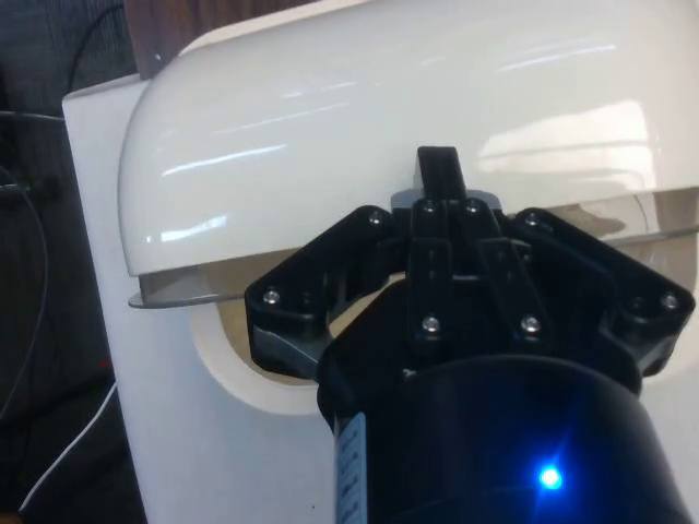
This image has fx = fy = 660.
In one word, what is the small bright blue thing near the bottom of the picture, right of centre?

Light

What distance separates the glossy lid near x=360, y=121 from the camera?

0.261 m

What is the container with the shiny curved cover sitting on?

A flat white surface

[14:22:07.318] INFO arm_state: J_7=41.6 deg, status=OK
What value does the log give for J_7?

41.6 deg

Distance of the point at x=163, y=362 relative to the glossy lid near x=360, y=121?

0.435 m

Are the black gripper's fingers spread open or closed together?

The gripper's fingers are closed together.

